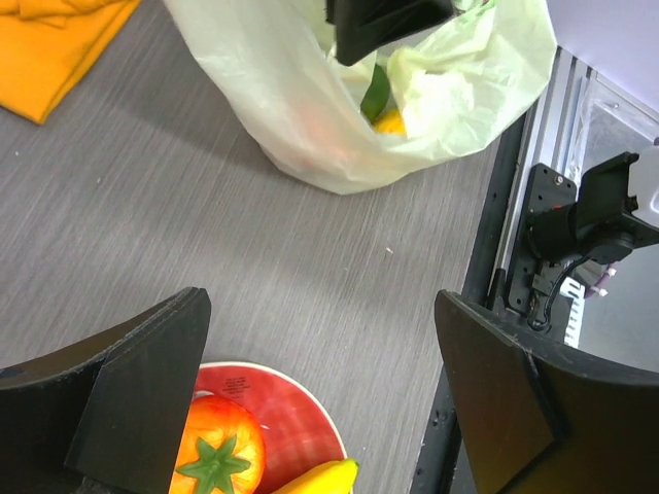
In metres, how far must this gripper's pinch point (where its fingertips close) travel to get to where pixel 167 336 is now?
0.06

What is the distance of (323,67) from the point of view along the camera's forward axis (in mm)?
265

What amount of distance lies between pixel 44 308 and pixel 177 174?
0.502ft

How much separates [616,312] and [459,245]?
24.4cm

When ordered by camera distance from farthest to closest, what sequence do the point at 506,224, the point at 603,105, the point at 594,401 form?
the point at 603,105
the point at 506,224
the point at 594,401

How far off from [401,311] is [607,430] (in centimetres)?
36.0

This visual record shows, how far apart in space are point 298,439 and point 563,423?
30.9 centimetres

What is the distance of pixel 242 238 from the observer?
1.239ft

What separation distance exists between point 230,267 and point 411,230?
197mm

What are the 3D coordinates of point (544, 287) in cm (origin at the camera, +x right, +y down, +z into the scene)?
(24.7, 4.4, 46.5)

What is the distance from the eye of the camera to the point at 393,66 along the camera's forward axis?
0.35 m

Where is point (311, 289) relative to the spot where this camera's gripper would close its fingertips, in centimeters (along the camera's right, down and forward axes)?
(-1.5, 2.1, 24.0)

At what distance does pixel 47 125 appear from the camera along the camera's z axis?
1.124ft

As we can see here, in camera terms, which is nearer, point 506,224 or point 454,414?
point 454,414

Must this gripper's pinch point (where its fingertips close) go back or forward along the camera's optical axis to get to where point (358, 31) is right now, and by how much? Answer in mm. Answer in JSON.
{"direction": "forward", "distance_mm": 79}

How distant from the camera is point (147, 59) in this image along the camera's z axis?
384 mm

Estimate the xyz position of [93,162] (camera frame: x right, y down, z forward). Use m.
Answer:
(-0.206, -0.076, 0.349)

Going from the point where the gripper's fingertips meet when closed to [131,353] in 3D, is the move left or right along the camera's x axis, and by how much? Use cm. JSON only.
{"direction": "left", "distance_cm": 4.1}

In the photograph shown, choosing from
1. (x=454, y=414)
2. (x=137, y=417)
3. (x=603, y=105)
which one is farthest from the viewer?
(x=603, y=105)

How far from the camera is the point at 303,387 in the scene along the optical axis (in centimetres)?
34.0

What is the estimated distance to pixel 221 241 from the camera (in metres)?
0.37

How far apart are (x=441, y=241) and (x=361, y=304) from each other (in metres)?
0.12

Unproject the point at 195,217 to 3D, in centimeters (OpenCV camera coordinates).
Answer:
(-12.3, -2.9, 36.7)

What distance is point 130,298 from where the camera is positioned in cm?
33.6

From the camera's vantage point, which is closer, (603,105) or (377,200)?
(377,200)

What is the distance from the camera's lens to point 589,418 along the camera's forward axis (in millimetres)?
63

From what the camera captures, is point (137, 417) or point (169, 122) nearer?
point (137, 417)
